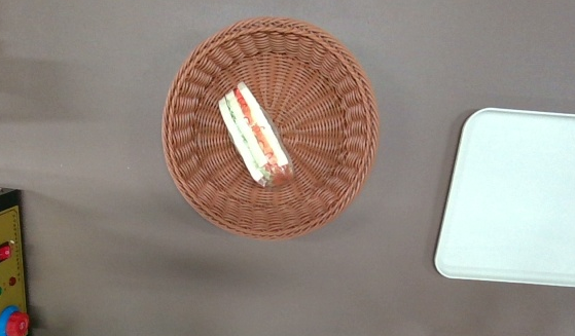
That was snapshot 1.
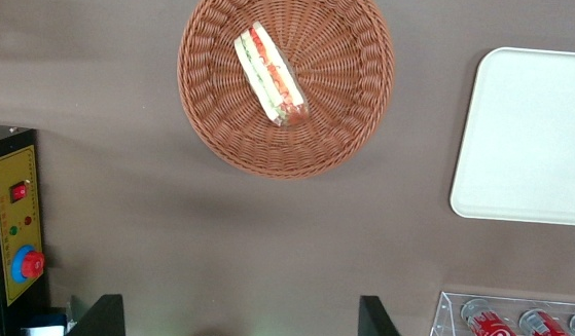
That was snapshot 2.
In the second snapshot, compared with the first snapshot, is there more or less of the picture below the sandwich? More.
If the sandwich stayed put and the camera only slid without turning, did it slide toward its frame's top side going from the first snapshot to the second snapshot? No.
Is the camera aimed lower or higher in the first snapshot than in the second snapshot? Higher.
